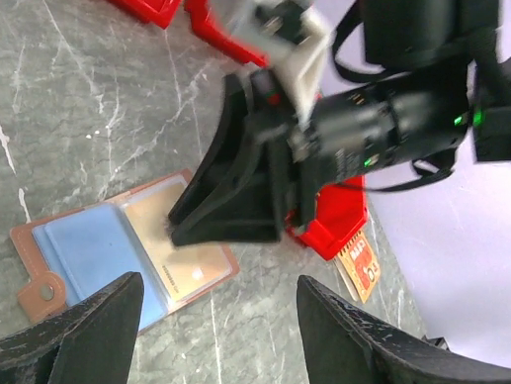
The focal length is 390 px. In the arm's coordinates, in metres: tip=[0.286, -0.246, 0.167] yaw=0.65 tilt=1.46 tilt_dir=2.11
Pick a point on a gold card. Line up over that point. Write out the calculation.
Gold card: pixel (189, 269)
Going straight down, the gripper lands at: (65, 356)
Offset right in the picture ≈ 0.076 m
Offset up in the picture ≈ 0.080 m
Picture right, in the arm's axes = (cos(yaw), sin(yaw)) = (cos(0.65), sin(0.65)) = (0.796, 0.605)
Picture up, in the arm's axes = (-sin(yaw), cos(yaw)) = (-0.605, 0.796)
Move = offset right × picture right + offset up × picture up = 0.076 × (0.796, 0.605) + 0.080 × (-0.605, 0.796) = (0.012, 0.110) m
Target = tip + move = (0.286, -0.246) + (0.012, 0.110) = (0.298, -0.136) m
Length of the move = √(0.012² + 0.110²) = 0.111 m
Already lined up (within 0.02 m)? 0.111 ≥ 0.02, so no
